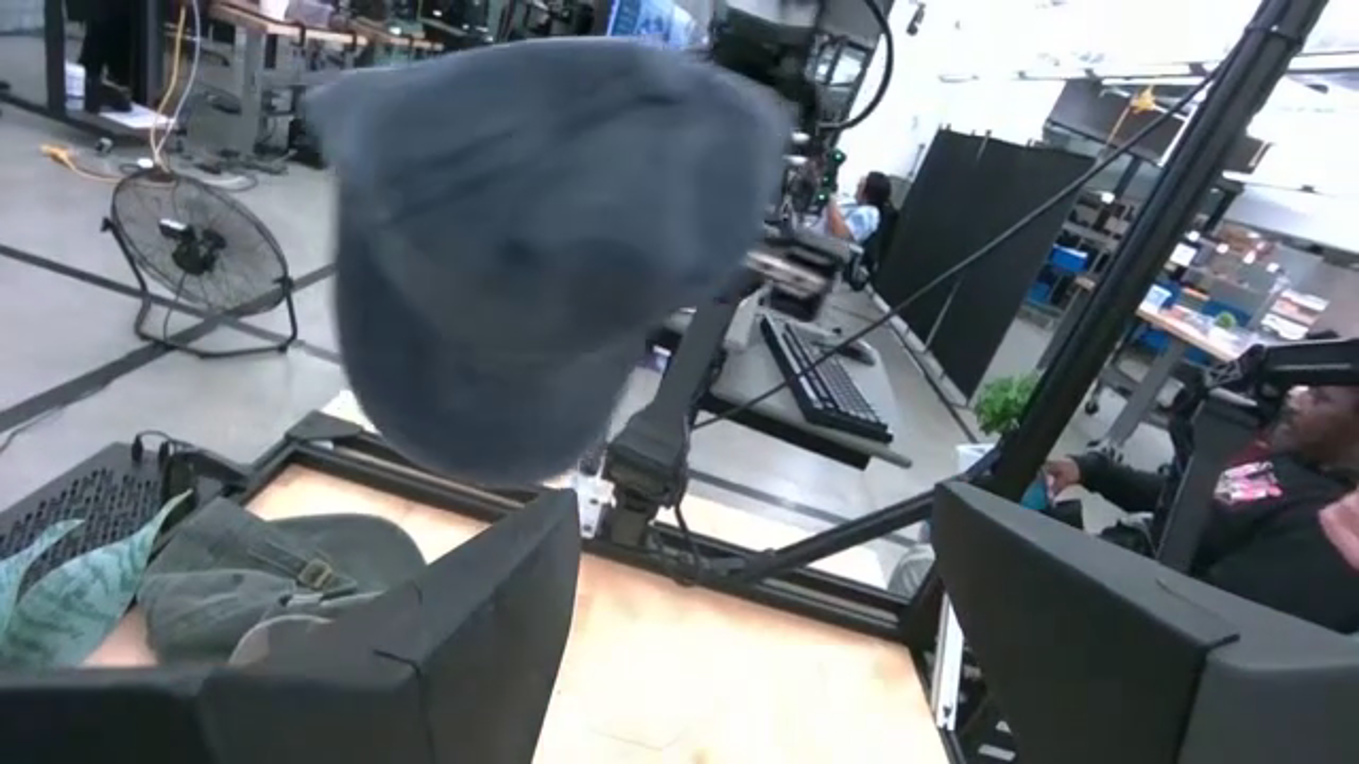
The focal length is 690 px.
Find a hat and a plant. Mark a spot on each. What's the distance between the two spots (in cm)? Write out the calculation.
Hat: pixel (243, 571), depth: about 55.1 cm
Plant: pixel (999, 395), depth: about 158.8 cm
Gap in the image plane: about 109.2 cm
Depth gap = 158.8 - 55.1 = 103.7 cm
Straight-line distance = sqrt(gap in the image plane^2 + depth gap^2) = sqrt(109.2^2 + 103.7^2) = 150.6 cm
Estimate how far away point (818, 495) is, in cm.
290.8
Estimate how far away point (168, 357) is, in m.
2.292
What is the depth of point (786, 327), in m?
1.459
